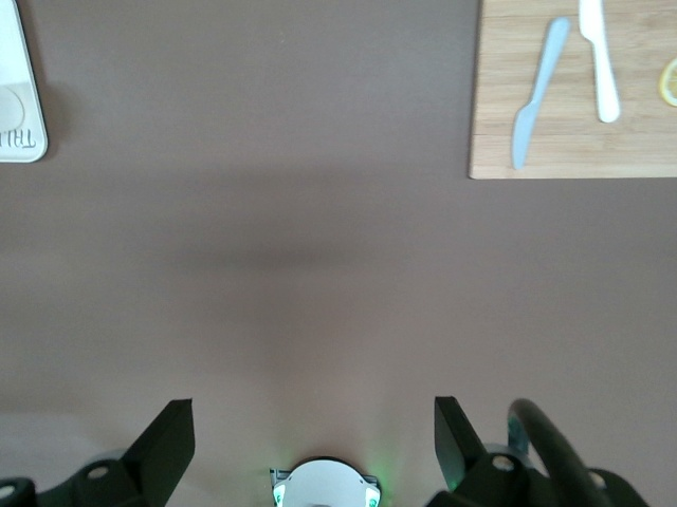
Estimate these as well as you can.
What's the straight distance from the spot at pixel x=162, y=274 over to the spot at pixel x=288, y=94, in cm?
Somewhere around 32.0 centimeters.
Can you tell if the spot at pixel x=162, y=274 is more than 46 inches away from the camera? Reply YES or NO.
NO
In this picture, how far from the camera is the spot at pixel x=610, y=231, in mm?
Somewhere near 550 millimeters.
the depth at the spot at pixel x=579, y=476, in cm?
Maybe 9.5 centimeters.
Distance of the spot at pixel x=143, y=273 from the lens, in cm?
I'd say 61.1 centimeters.
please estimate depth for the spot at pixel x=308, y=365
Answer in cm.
I'd say 64.6 centimeters.
